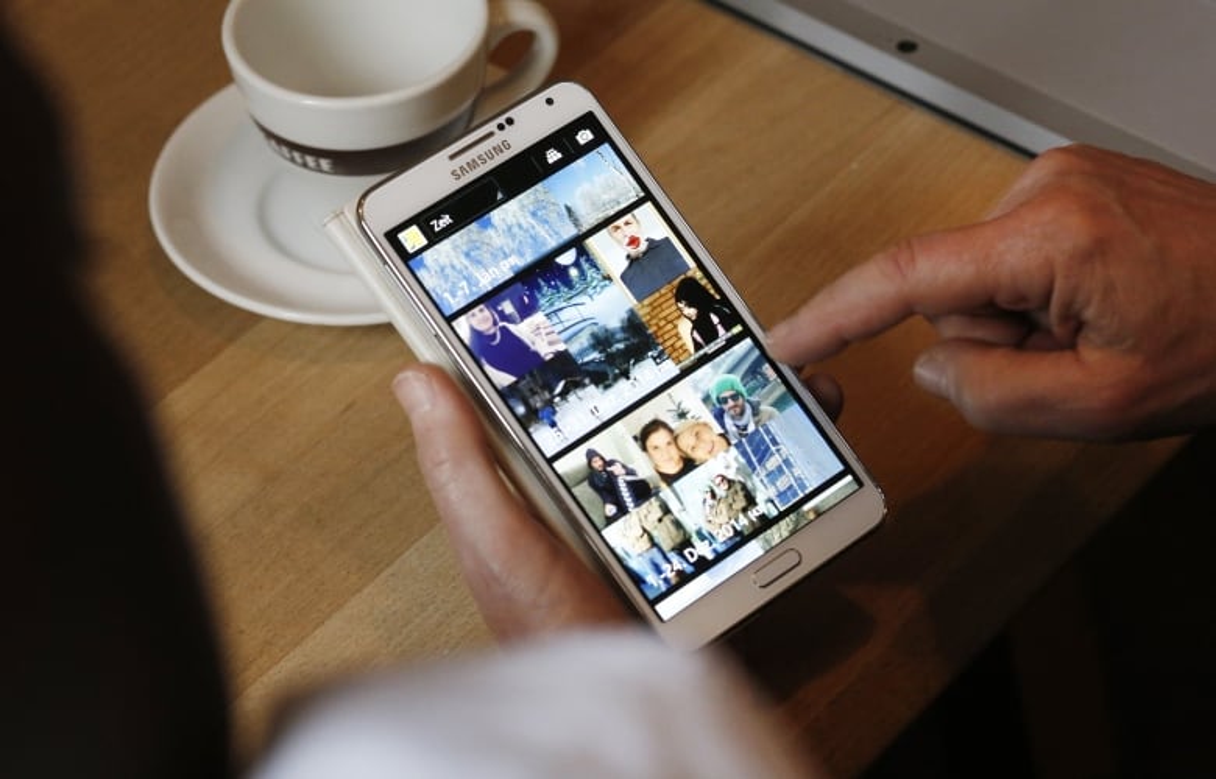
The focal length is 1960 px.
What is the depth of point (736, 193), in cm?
65.9
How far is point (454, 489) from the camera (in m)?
0.536
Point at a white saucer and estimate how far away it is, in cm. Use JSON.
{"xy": [254, 222], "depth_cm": 64.7}
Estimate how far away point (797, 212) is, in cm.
65.3
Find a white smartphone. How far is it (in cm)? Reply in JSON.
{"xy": [613, 363], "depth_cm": 56.8}
